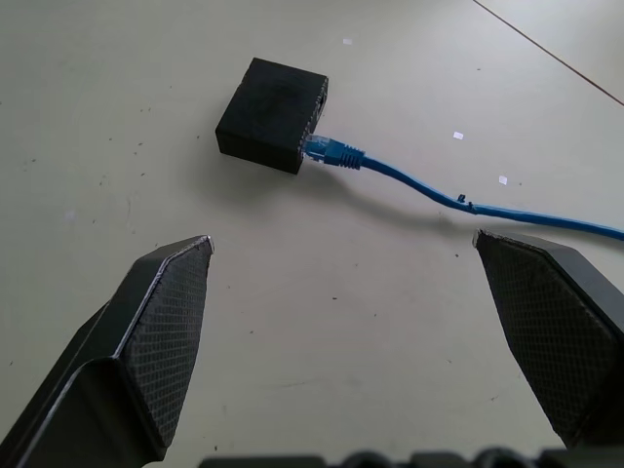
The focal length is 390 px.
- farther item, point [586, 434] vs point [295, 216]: Point [295, 216]
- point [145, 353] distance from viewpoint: 64 mm
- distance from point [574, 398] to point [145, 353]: 74 mm
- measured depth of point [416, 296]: 187 mm
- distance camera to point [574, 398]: 66 mm
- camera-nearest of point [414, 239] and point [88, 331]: Point [88, 331]
